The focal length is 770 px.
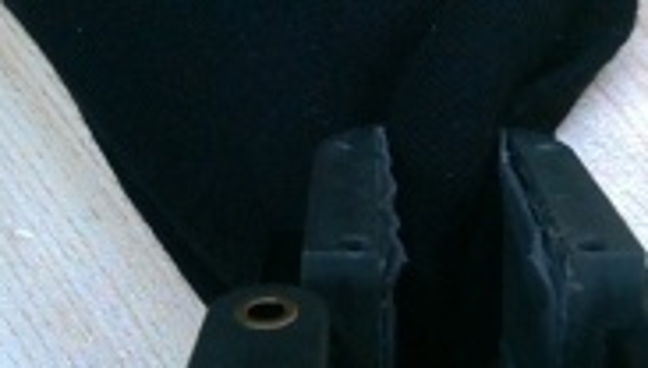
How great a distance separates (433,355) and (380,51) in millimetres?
38

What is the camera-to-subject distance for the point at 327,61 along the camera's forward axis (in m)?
0.097

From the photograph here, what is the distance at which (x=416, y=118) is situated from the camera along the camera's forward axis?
9.1cm

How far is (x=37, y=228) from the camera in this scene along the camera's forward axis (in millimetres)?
125

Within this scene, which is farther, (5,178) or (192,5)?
(5,178)

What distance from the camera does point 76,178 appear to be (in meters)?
0.126

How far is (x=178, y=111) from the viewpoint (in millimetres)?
101

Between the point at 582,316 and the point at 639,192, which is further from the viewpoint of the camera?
the point at 639,192

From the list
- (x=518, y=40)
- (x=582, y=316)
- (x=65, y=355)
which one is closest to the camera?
(x=582, y=316)

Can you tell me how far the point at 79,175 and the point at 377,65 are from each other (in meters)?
0.056

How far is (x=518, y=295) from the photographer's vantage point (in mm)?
80

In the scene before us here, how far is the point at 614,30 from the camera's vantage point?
10.5 centimetres

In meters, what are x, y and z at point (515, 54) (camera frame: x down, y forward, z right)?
(-0.015, 0.090, 0.023)

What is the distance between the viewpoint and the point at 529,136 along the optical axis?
8.9 centimetres

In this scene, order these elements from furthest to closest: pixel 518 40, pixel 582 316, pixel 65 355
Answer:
1. pixel 65 355
2. pixel 518 40
3. pixel 582 316

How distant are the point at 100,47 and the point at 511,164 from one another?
0.058 m

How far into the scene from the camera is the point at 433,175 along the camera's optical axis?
0.292 feet

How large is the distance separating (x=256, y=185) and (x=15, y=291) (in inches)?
1.99

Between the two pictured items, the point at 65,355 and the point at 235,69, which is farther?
the point at 65,355

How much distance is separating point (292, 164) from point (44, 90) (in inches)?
2.15

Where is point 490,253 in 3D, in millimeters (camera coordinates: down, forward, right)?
(8, 89, 19)

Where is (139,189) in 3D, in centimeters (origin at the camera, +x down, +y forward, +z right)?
(0.1, 10.8, -2.5)
